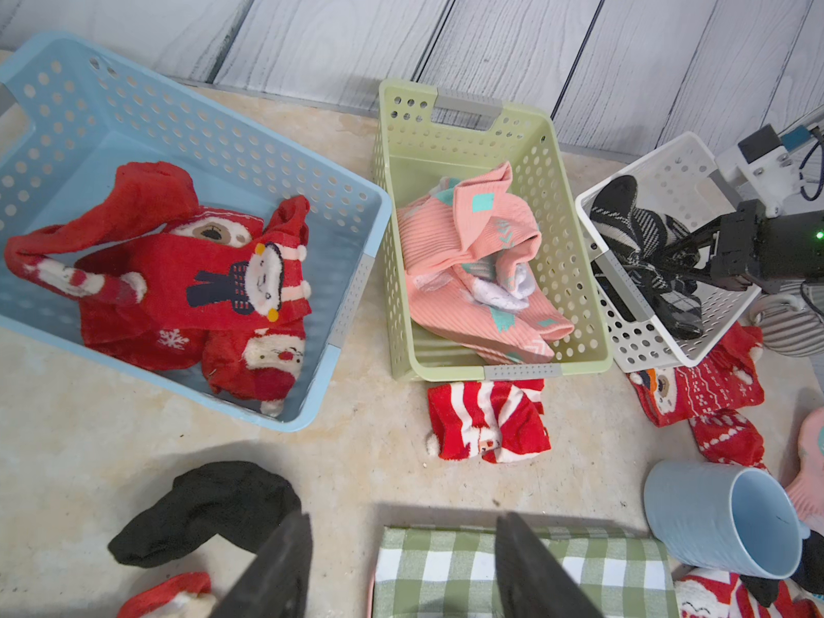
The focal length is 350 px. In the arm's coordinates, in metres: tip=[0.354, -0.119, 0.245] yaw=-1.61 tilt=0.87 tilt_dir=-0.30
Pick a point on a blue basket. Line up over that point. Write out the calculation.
Blue basket: pixel (229, 133)
Going straight down, the gripper lands at: (317, 484)
Offset right in the picture ≈ -0.104 m
Offset up in the picture ≈ 0.270 m
Picture right, in the arm's axes = (cos(yaw), sin(yaw)) = (cos(-1.61), sin(-1.61)) = (-0.039, -0.999)
Picture up, in the arm's axes = (-sin(yaw), cos(yaw)) = (0.999, -0.039)
Move = offset right * picture right + offset up * picture up = -0.104 * (-0.039, -0.999) + 0.270 * (0.999, -0.039) = (0.274, 0.093) m
Goal = tip + move = (0.354, -0.119) + (0.274, 0.093) = (0.628, -0.026) m
Distance to move = sqrt(0.274^2 + 0.093^2) = 0.289 m
Lined up already (within 0.02 m)? 0.289 >= 0.02, so no
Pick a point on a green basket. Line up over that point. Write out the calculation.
Green basket: pixel (556, 224)
Going straight down, the gripper lands at: (317, 484)
Offset right in the picture ≈ 0.239 m
Offset up in the picture ≈ 0.253 m
Picture right, in the arm's axes = (cos(yaw), sin(yaw)) = (cos(-1.61), sin(-1.61)) = (-0.039, -0.999)
Picture up, in the arm's axes = (-sin(yaw), cos(yaw)) = (0.999, -0.039)
Move = offset right * picture right + offset up * picture up = 0.239 * (-0.039, -0.999) + 0.253 * (0.999, -0.039) = (0.243, -0.249) m
Goal = tip + move = (0.354, -0.119) + (0.243, -0.249) = (0.597, -0.368) m
Distance to move = sqrt(0.243^2 + (-0.249)^2) = 0.348 m
Lined up already (within 0.02 m)? 0.348 >= 0.02, so no
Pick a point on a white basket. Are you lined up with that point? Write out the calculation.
White basket: pixel (657, 342)
Going straight down, the gripper lands at: (317, 484)
Offset right in the picture ≈ 0.341 m
Offset up in the picture ≈ 0.130 m
Picture right, in the arm's axes = (cos(yaw), sin(yaw)) = (cos(-1.61), sin(-1.61)) = (-0.039, -0.999)
Picture up, in the arm's axes = (-sin(yaw), cos(yaw)) = (0.999, -0.039)
Move = offset right * picture right + offset up * picture up = 0.341 * (-0.039, -0.999) + 0.130 * (0.999, -0.039) = (0.117, -0.346) m
Goal = tip + move = (0.354, -0.119) + (0.117, -0.346) = (0.471, -0.465) m
Distance to move = sqrt(0.117^2 + (-0.346)^2) = 0.365 m
Lined up (within 0.02 m)? 0.365 >= 0.02, so no
